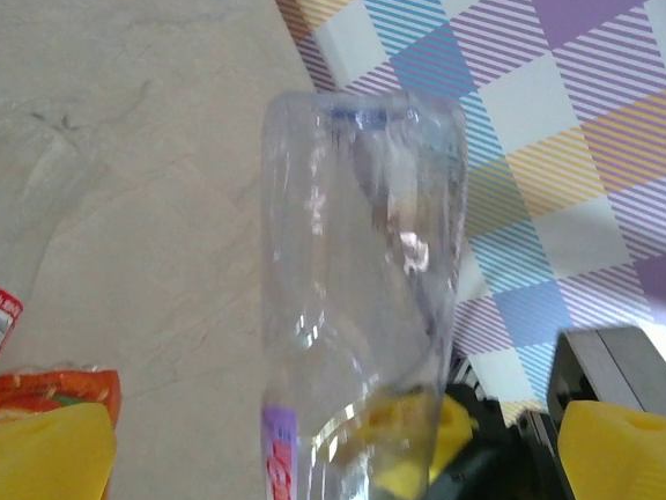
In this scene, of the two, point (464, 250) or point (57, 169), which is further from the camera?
point (464, 250)

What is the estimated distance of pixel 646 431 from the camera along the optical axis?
7.5 cm

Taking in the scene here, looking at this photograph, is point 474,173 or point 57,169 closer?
point 57,169

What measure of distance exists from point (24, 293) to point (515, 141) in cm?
52.1

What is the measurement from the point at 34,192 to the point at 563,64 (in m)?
0.524

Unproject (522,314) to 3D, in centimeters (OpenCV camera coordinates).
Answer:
(26.2, 8.9, 62.5)

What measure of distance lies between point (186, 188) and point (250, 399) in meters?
0.186

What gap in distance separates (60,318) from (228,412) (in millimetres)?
143

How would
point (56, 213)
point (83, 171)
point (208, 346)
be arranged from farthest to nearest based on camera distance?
point (208, 346) > point (83, 171) > point (56, 213)

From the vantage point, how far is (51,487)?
74mm

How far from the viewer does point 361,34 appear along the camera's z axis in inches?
23.75

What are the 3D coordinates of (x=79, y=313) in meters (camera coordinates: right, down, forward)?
(-0.166, 0.041, 0.294)

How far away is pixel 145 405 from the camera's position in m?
0.310

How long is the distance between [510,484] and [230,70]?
44.0 cm

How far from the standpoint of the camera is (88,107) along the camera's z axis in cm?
34.0

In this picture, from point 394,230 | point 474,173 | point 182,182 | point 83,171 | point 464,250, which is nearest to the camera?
point 394,230

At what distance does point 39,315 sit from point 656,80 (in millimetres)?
587

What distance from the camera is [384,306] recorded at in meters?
0.133

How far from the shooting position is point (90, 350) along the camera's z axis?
0.964ft

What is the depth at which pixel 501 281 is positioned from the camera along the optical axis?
0.624 meters

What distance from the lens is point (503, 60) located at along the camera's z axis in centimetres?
53.0

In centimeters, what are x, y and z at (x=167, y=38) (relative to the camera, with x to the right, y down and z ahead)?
(-15.2, -19.4, 41.6)

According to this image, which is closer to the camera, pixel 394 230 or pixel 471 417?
pixel 394 230
